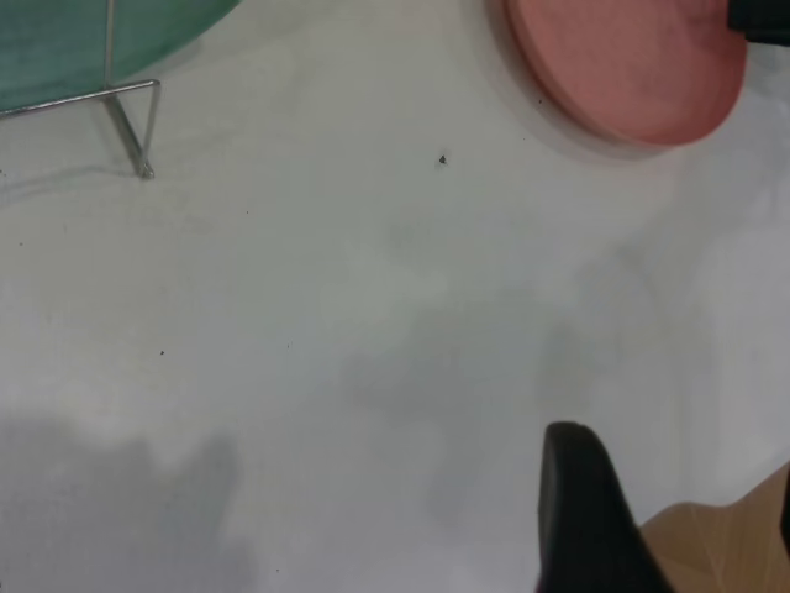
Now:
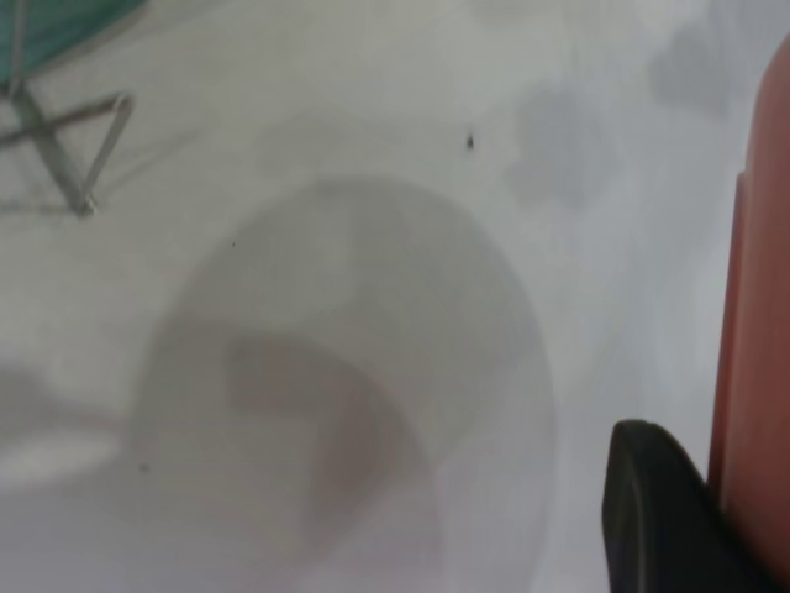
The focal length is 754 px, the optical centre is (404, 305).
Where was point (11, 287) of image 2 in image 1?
[162, 258]
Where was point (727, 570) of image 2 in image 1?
on the gripper
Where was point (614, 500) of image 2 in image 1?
on the gripper
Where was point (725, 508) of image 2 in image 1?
on the gripper
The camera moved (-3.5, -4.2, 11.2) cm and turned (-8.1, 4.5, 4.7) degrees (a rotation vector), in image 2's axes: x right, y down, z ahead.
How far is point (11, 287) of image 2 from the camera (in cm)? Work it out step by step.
Match in image 1: (162, 258)
Lens distortion: small
With the camera's turn undone = (162, 258) rotated by (8.1, -4.5, -4.7) degrees = (82, 170)
Disparity in y = 170 - 287 = -117 px
Pixels from centre = 170 - 305 = -135 px
Depth = (focal length * move down - pixels from centre * move ahead) / disparity = (754 * (-4.2) - (-135) * 11.2) / (-117) = (-3166.8 - (-1512)) / (-117) = -1654.8 / (-117) = 14.1 cm
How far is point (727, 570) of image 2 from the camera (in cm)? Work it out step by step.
Match in image 1: it moves with the camera, so can't triangulate
Estimated depth ~ 8.7 cm
